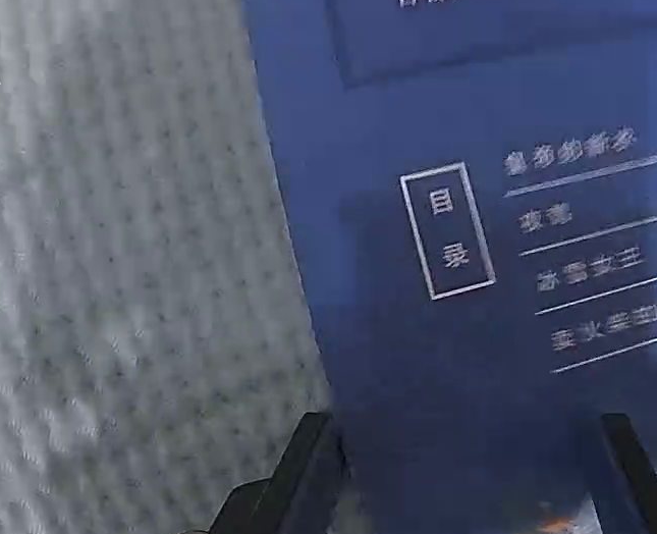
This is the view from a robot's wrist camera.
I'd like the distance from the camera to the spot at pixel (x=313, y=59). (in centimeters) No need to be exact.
12cm
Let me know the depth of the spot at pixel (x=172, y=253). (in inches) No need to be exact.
4in
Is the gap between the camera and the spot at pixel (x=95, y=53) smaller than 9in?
Yep
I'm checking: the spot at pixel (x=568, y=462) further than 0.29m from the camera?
Nope
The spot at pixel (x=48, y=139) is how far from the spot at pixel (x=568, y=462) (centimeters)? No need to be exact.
12cm
